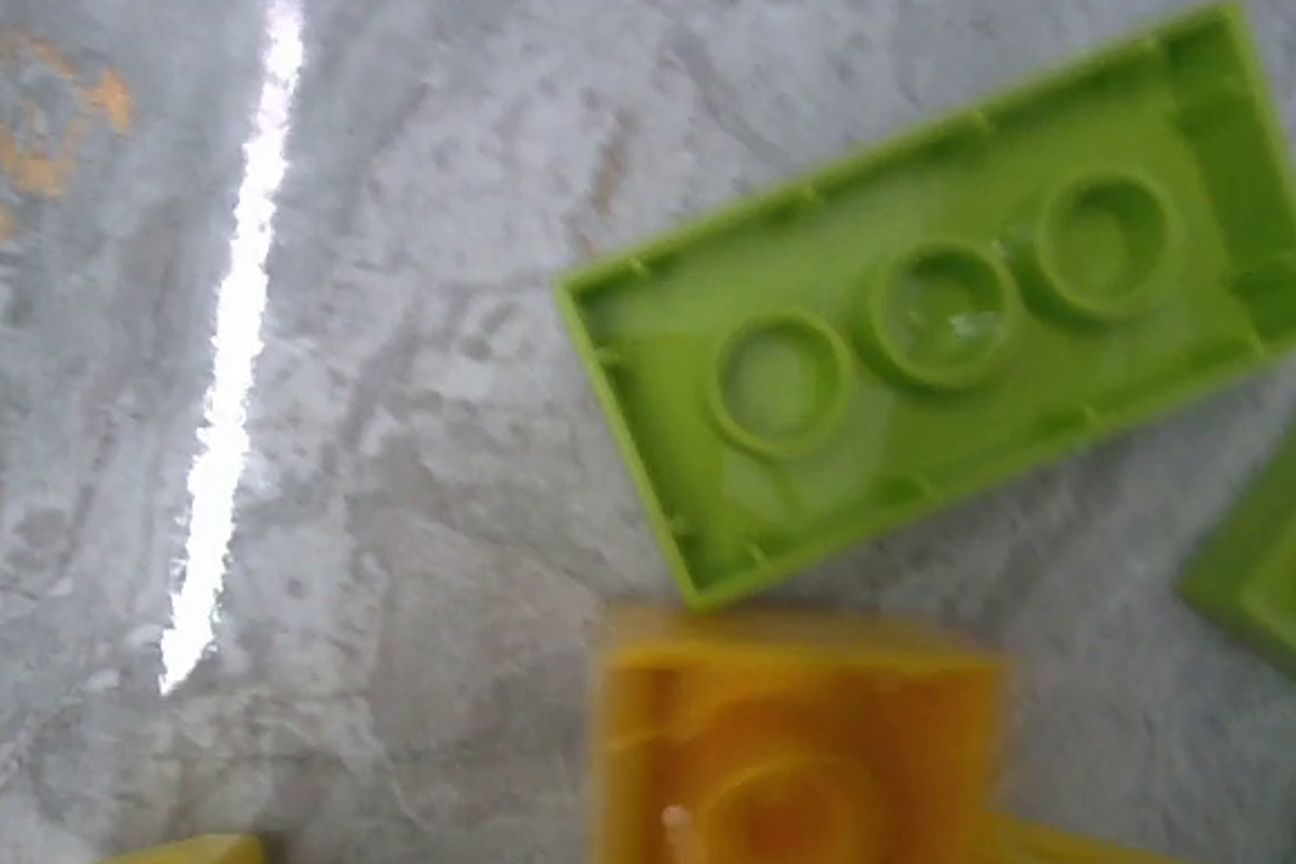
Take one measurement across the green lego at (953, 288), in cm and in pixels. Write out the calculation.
True span ≈ 3.1 cm
Edge pixels: (893, 142), (1027, 465)
Apparent span = sqrt((1027 - 893)^2 + (465 - 142)^2) = 350 px
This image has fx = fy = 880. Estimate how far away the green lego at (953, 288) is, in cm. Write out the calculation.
Depth = focal length * true span / apparent span = 880 * 3.1 / 350 = 7.8 cm
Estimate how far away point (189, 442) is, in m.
0.089
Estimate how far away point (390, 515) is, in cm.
9.0
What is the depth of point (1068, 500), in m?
0.092
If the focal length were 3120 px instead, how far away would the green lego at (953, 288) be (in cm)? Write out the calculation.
Depth = focal length * true span / apparent span = 3120 * 3.1 / 350 = 27.6 cm
